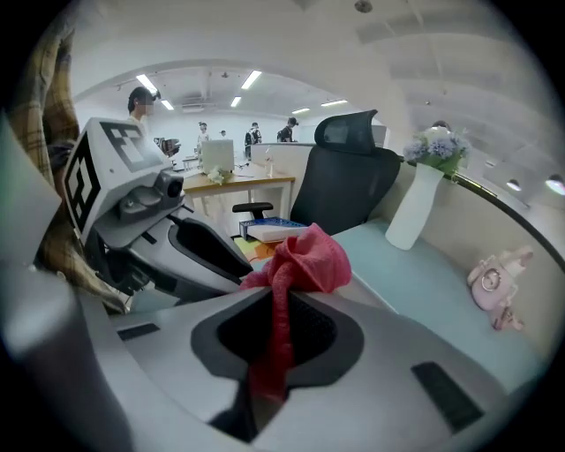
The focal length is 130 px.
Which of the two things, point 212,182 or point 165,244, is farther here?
point 212,182

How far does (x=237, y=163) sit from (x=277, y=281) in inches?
62.50

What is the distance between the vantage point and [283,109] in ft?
13.93

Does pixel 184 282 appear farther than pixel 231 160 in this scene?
No

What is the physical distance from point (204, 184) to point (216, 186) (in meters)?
0.09

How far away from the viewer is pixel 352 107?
3.17m

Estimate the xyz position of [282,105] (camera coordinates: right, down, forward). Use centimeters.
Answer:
(-3.2, -442.5, 410.1)

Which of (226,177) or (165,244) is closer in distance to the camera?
(165,244)

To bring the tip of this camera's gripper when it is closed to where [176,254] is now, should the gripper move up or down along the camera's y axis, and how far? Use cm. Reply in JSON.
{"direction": "up", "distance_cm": 2.8}

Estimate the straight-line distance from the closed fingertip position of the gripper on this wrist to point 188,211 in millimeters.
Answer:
126

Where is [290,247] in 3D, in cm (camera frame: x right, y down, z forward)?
(0.7, 2.3, 11.5)

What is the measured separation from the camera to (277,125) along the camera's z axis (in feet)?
14.83

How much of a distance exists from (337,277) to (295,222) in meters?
0.68

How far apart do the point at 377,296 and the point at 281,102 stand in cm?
599.3

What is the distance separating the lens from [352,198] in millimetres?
450

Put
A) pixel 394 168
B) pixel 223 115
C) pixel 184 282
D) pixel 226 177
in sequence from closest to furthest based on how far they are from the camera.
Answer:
1. pixel 184 282
2. pixel 394 168
3. pixel 226 177
4. pixel 223 115

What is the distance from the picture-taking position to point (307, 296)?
0.09 meters

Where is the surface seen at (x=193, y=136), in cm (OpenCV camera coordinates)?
(-314.8, -302.6, 370.2)

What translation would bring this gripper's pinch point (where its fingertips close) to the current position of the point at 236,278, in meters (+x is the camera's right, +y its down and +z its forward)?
(-0.035, -0.002, 0.004)

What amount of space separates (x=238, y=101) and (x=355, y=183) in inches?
216.95

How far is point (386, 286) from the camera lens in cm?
21.5

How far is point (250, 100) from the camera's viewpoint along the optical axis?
3.70 meters

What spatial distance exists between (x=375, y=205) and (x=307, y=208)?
36.3 cm

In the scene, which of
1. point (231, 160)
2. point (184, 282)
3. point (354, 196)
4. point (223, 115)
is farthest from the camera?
point (223, 115)

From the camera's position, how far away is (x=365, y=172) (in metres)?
0.41

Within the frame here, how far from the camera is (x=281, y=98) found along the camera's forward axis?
384.8 cm

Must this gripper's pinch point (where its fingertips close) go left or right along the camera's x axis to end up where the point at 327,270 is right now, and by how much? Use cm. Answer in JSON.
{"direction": "right", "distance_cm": 4.5}
